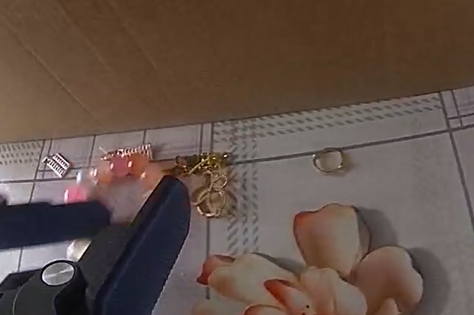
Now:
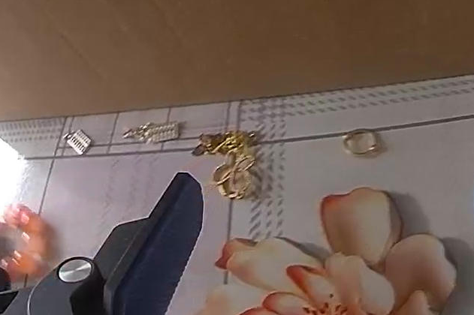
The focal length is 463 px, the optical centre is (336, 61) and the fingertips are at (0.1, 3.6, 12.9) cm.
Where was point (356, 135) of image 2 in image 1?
[324, 154]
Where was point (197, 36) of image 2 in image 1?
[172, 64]
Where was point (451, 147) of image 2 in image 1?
[415, 163]
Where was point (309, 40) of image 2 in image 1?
[278, 66]
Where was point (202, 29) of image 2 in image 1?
[176, 58]
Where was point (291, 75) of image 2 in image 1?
[262, 98]
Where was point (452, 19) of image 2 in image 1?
[414, 44]
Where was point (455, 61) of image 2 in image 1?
[417, 81]
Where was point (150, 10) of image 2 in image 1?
[126, 41]
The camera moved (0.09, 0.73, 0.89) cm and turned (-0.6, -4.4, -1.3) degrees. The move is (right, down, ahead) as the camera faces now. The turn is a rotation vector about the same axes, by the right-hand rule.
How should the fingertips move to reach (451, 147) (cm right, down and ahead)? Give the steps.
Match in image 1: (415, 163)
Lens distortion: small
With the camera's turn undone = (415, 163) rotated by (0.6, 4.4, 1.3) degrees = (450, 162)
Disparity in y = 162 - 147 = 15 px
Pixels from centre = 162 - 61 = 101 px
Depth = (focal length × move down - pixels from centre × move ahead) / disparity = (463 × 0.73 - 101 × 0.89) / 15 = (337.99 - 89.89) / 15 = 248.1 / 15 = 16.5 cm
Right of the camera ≈ 4.3 cm
Down from the camera ≈ 3.2 cm
From the fingertips = (right, down, depth) - fingertips = (4.3, 3.2, 16.5) - (0.1, 3.6, 12.9) = (4.2, -0.4, 3.6) cm
Between the fingers? no
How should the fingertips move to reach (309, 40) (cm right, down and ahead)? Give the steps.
Match in image 1: (278, 66)
Lens distortion: small
With the camera's turn undone = (278, 66) rotated by (0.6, 4.4, 1.3) degrees = (314, 60)
Disparity in y = 60 - 40 = 20 px
Pixels from centre = 60 - 61 = -1 px
Depth = (focal length × move down - pixels from centre × move ahead) / disparity = (463 × 0.73 - (-1) × 0.89) / 20 = (337.99 - (-0.89)) / 20 = 338.88 / 20 = 16.9 cm
Right of the camera = (x - centre x) × depth / focal length = (309 - 336) × 16.9 / 463 = -1.0 cm
Down from the camera = (y - centre y) × depth / focal length = (40 - 61) × 16.9 / 463 = -0.8 cm
From the fingertips = (right, down, depth) - fingertips = (-1.0, -0.8, 16.9) - (0.1, 3.6, 12.9) = (-1.1, -4.4, 4.0) cm
Between the fingers? no
